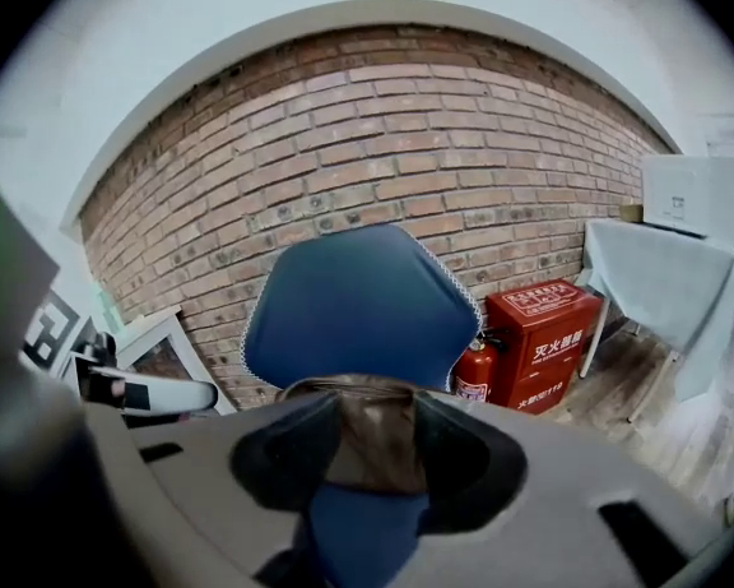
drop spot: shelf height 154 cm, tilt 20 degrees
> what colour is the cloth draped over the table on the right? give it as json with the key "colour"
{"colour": "light blue"}
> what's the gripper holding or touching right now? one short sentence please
it seems to be holding something brown and shiny between its black fingertips.
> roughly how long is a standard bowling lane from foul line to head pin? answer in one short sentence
it's about 18 metres, or 60 feet, long.
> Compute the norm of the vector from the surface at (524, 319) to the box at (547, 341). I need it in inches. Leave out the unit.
4.9
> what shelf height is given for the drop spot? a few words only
154 cm
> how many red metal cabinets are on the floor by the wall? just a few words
just one
